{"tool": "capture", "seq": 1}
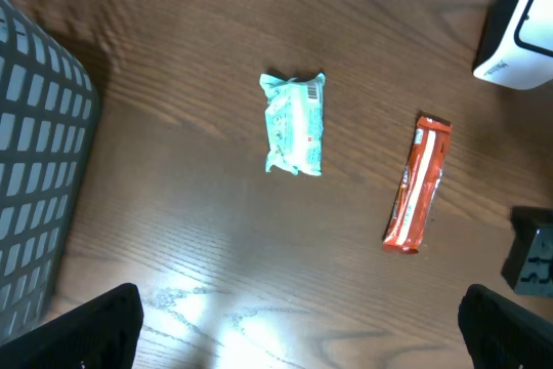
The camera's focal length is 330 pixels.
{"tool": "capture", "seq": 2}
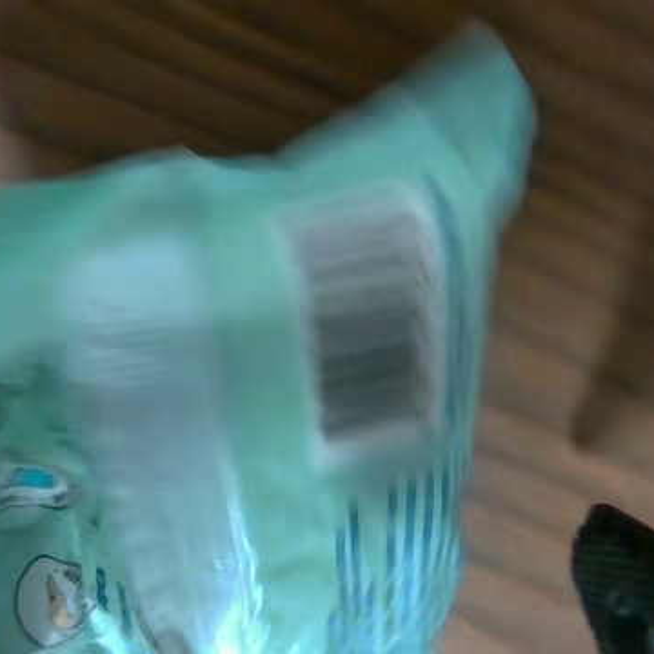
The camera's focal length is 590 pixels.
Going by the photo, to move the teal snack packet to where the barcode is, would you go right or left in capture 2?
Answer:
right
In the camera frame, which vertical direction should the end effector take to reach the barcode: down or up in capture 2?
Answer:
up
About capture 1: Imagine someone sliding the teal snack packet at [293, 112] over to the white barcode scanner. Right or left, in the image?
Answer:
right
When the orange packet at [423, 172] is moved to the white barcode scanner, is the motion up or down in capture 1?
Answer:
up
